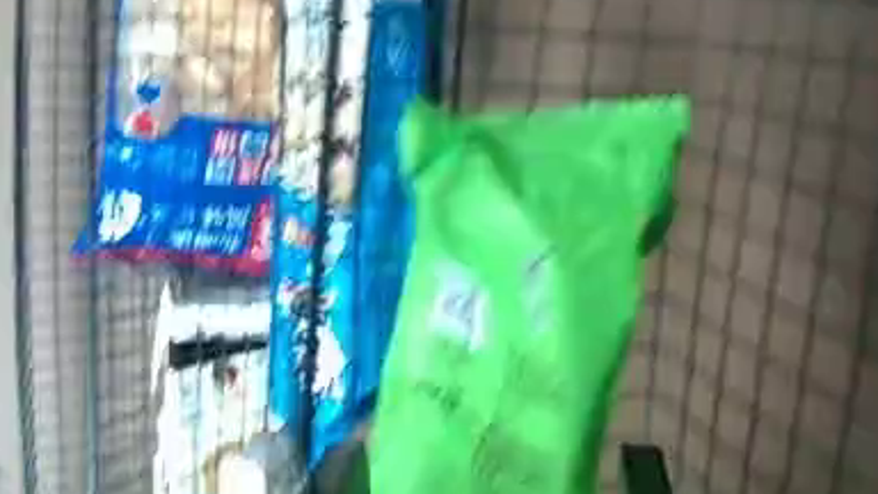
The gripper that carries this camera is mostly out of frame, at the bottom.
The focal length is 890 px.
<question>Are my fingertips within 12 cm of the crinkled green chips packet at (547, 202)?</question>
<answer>yep</answer>
